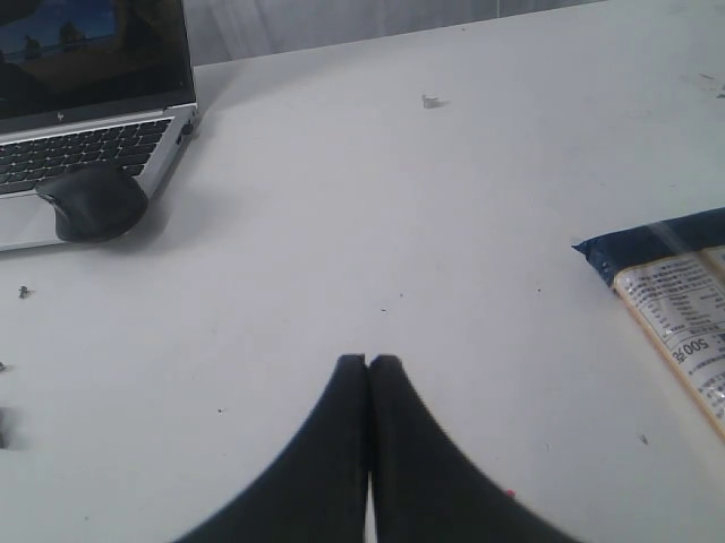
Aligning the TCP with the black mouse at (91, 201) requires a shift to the left.
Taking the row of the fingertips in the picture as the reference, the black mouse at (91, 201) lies above it.
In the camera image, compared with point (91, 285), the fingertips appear lower.
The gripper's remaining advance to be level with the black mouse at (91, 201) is 0.29 m.
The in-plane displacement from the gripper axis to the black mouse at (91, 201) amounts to 0.19 m to the left and 0.04 m down.
